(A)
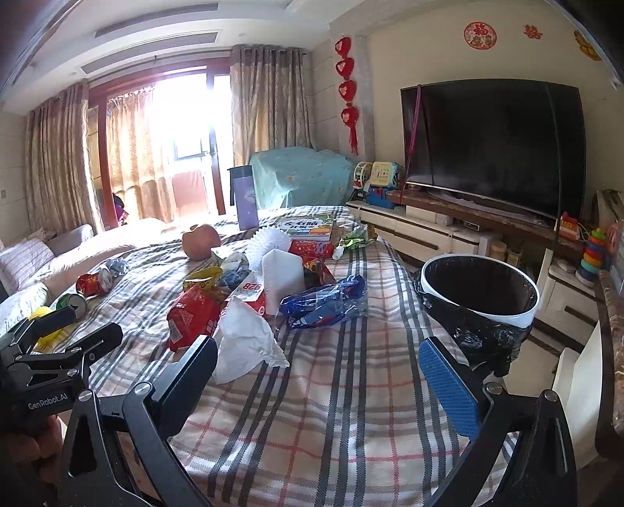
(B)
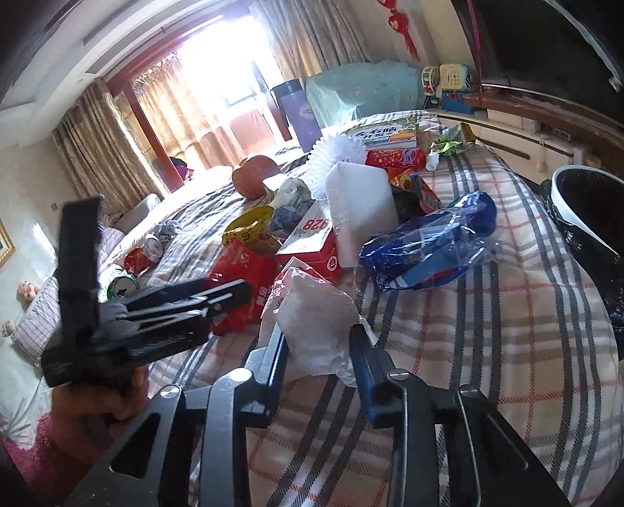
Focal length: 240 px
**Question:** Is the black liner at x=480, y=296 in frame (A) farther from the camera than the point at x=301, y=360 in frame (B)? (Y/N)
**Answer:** Y

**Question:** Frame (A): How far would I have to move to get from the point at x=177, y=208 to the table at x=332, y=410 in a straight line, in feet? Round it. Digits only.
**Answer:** 13

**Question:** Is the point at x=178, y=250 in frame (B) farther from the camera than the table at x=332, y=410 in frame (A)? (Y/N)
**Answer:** Y

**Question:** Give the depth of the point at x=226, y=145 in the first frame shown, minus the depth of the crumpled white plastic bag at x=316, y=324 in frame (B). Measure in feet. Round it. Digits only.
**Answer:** 7

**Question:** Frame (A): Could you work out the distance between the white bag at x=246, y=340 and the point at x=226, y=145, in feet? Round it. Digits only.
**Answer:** 9

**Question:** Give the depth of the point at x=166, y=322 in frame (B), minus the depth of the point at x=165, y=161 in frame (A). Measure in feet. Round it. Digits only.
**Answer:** -9

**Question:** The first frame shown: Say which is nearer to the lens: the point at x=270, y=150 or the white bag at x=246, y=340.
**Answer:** white bag at x=246, y=340

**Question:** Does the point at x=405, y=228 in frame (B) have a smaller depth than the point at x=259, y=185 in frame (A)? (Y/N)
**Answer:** Y

